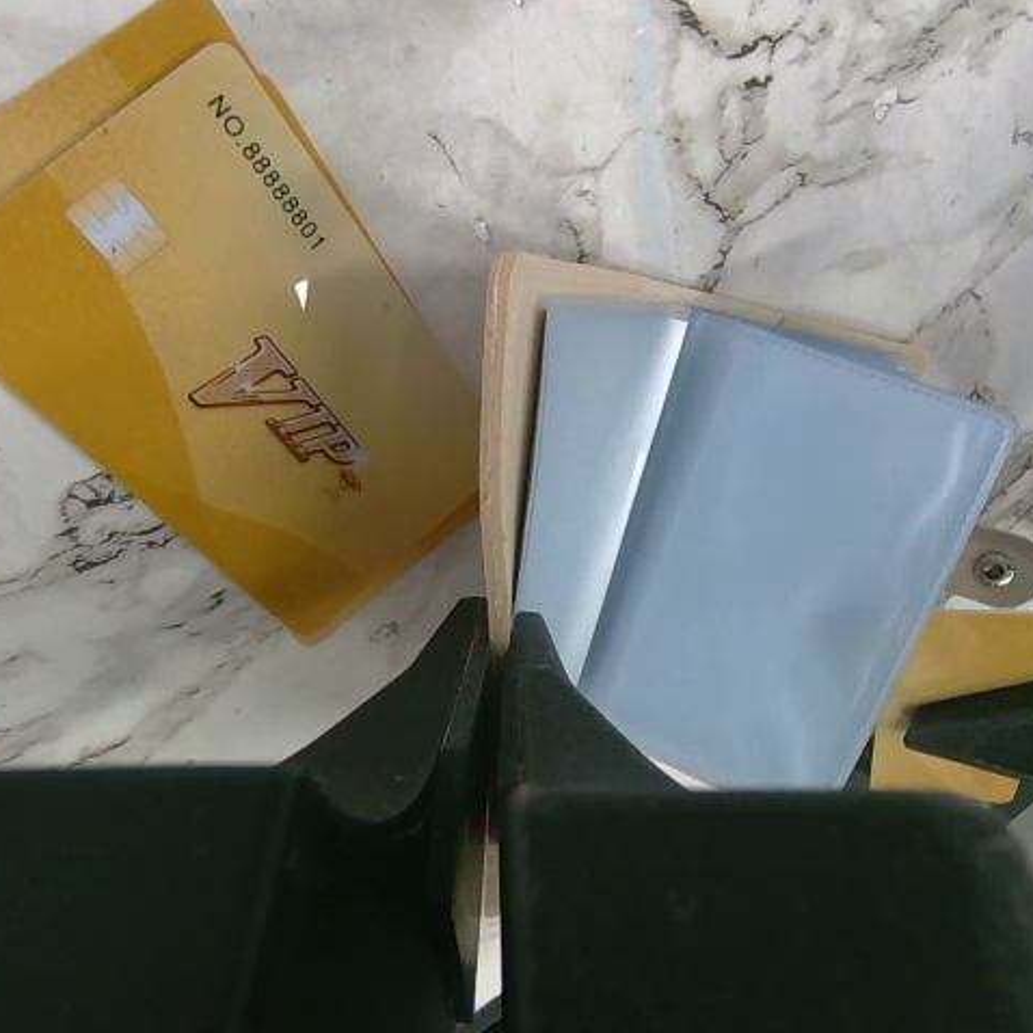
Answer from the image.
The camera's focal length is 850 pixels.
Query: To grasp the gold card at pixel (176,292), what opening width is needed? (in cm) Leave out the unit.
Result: 5.4
